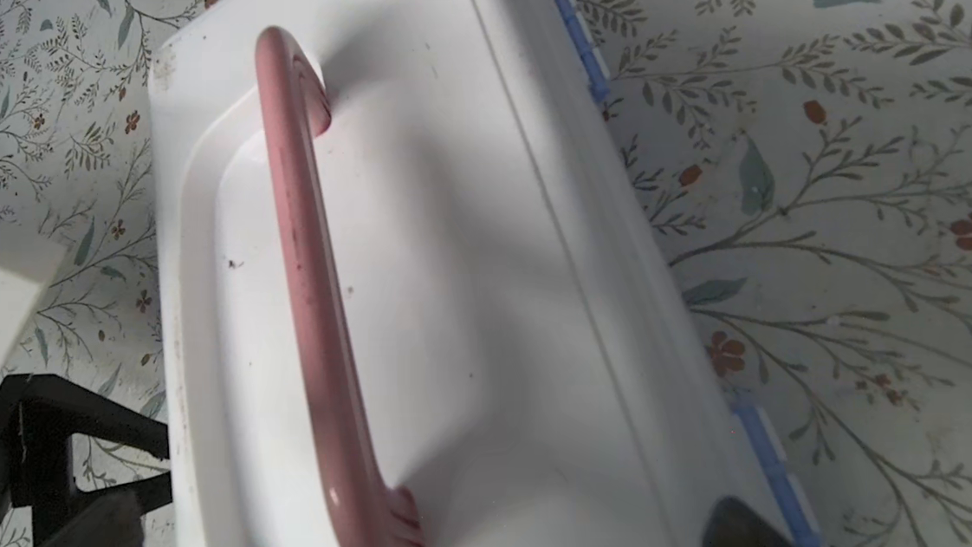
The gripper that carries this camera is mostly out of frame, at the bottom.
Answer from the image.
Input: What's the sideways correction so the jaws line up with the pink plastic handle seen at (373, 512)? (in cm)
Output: Left 0.7 cm.
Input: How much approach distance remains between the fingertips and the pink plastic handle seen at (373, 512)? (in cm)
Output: 0.8 cm.
